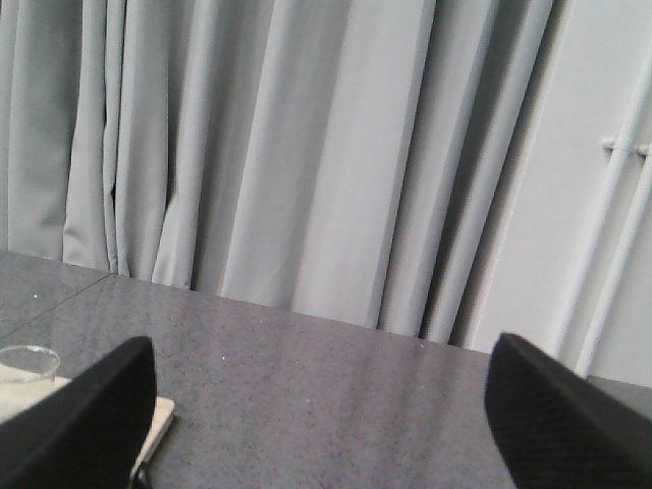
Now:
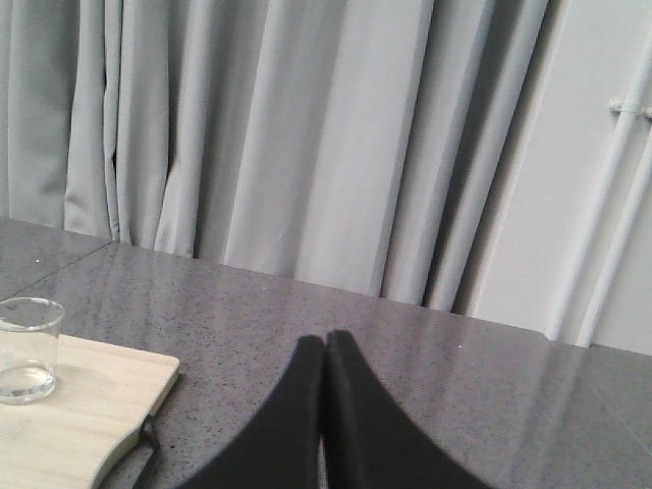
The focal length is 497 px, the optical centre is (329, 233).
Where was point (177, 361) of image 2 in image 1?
[172, 403]
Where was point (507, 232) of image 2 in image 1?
[504, 264]
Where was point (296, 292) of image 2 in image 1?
[294, 325]
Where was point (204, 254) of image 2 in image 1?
[201, 284]
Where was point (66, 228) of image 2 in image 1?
[65, 261]
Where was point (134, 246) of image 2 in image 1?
[132, 278]
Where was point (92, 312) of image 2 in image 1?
[88, 350]
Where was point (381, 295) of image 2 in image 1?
[378, 327]
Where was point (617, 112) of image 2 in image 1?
[610, 149]
